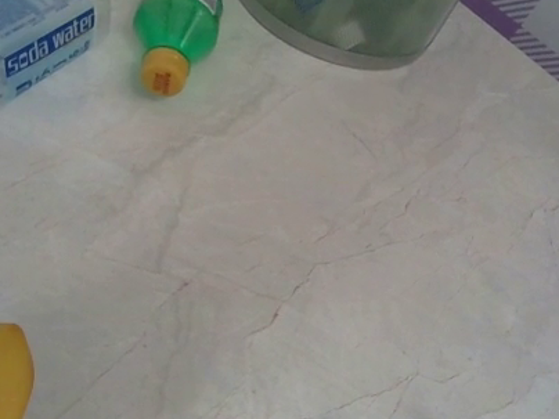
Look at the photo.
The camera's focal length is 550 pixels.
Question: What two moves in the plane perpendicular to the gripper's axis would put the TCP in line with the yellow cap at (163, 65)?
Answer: Left by 8.6 centimeters and down by 3.3 centimeters.

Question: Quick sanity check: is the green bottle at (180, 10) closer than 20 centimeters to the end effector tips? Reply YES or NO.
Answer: NO.

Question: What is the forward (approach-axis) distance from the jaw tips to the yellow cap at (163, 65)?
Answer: Approximately 27.4 centimeters.

